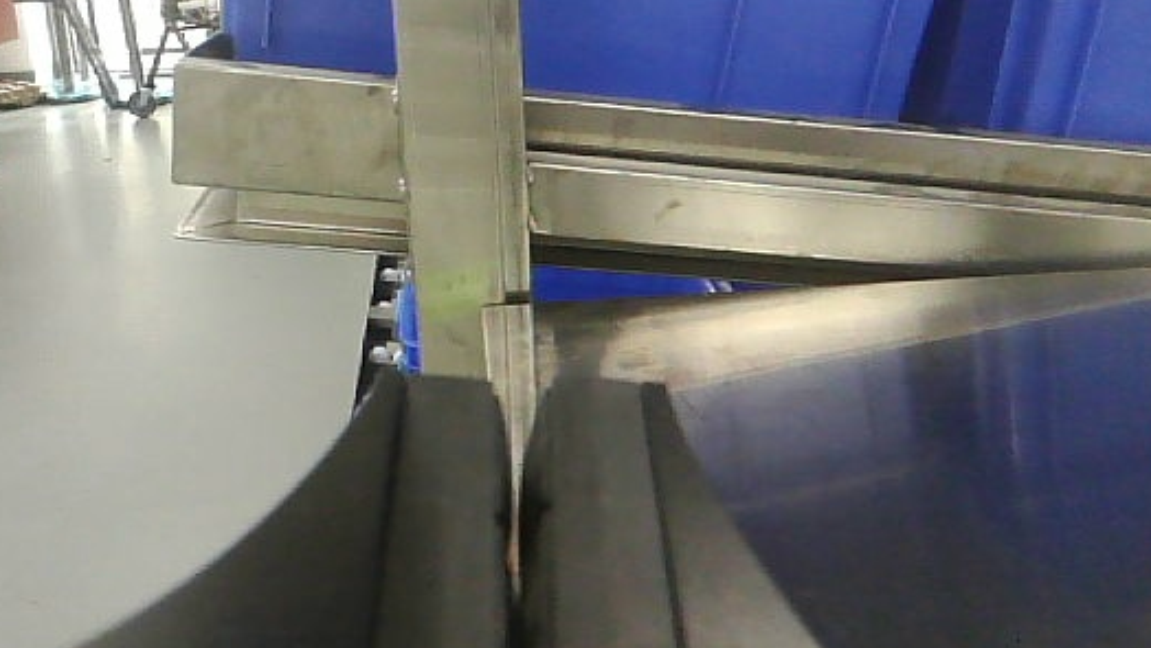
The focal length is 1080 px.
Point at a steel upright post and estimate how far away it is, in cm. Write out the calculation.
Pixel: (455, 64)
Endpoints: (399, 89), (522, 83)
Span in the image = √((522 - 399)² + (89 - 83)²) = 123 px
Real span ≈ 6.1 cm
Distance = focal length · real span / span in the image = 1080 · 6.1 / 123 = 53.6 cm
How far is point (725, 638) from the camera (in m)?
0.07
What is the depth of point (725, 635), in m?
0.07
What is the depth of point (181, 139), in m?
0.61
